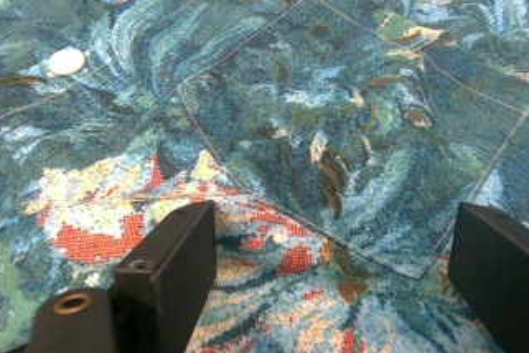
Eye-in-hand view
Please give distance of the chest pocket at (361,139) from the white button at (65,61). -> 12 cm
